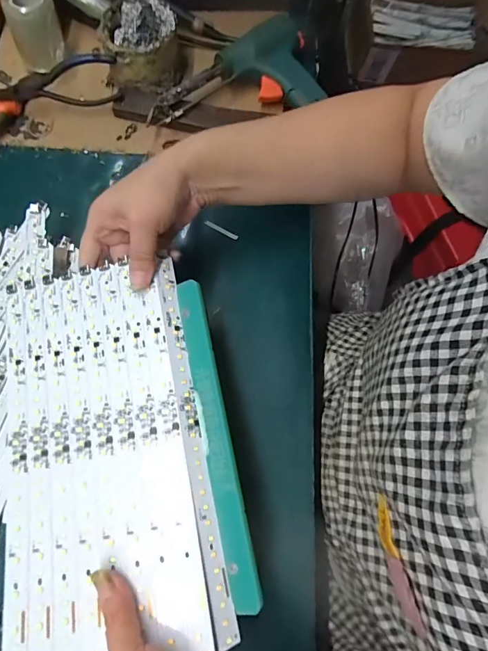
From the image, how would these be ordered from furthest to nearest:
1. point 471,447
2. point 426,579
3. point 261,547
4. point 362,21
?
1. point 362,21
2. point 261,547
3. point 426,579
4. point 471,447

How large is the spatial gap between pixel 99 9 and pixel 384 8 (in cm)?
91.7

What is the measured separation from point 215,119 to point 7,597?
471mm

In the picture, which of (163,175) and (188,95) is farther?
(188,95)

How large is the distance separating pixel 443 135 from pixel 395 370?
0.558ft

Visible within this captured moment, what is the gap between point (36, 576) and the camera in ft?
0.84

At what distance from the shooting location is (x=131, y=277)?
0.30 metres

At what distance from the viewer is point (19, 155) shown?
415 mm

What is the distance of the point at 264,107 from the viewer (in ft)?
1.45

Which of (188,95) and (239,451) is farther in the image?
(188,95)

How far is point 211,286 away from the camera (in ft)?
1.35

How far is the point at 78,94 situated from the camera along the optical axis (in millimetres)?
445

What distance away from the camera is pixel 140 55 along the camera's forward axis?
1.273 feet

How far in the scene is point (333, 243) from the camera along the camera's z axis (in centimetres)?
77.3

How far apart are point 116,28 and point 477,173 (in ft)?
1.32

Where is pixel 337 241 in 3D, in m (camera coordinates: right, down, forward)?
(0.178, -0.164, 0.769)

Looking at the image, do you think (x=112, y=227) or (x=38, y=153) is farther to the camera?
(x=38, y=153)

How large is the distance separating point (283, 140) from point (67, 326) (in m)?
0.24

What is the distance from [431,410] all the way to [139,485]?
0.20 meters

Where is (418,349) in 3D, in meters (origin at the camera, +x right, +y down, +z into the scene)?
(0.104, 0.014, 0.244)

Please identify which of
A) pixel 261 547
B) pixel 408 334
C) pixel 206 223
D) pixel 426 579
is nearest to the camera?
pixel 426 579

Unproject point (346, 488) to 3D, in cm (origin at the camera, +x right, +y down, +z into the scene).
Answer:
(8.4, 13.6, 33.4)

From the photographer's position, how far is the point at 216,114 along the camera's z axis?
1.427 feet
